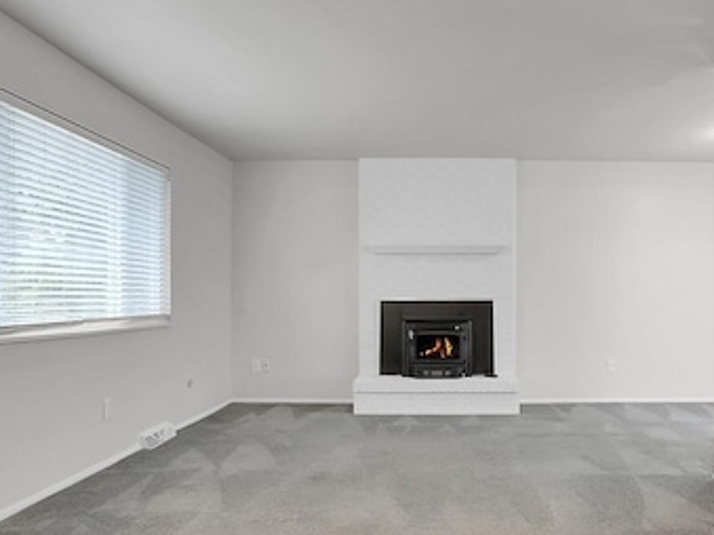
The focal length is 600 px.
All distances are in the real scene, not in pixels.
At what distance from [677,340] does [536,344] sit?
1501 mm

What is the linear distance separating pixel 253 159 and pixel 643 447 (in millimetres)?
4563

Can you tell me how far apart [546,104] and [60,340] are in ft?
11.5

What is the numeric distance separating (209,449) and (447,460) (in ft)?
5.60

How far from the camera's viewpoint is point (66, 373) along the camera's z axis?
373cm

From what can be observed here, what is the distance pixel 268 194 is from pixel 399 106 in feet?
7.83

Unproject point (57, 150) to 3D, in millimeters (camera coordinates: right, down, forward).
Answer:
(-1667, -647, 3791)

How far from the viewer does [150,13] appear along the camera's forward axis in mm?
3175

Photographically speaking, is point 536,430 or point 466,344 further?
point 466,344

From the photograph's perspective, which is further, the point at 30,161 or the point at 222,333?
the point at 222,333

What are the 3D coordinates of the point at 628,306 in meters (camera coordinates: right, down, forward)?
(2.85, 0.41, 5.96)

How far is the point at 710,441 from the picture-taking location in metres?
4.13

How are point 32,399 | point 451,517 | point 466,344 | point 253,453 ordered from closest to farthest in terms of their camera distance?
point 451,517 → point 32,399 → point 253,453 → point 466,344

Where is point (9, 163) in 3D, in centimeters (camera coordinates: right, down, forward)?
(-171, -50, 337)

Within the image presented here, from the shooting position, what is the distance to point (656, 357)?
5.90 meters

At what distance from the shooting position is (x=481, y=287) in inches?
238

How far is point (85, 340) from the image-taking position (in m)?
3.92

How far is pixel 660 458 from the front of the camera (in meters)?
3.74

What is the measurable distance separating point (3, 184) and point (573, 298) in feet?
16.0

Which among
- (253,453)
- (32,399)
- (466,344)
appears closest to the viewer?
(32,399)

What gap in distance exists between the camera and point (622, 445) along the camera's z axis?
4.11 metres

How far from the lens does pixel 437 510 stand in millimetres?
2966

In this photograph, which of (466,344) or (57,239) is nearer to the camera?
(57,239)
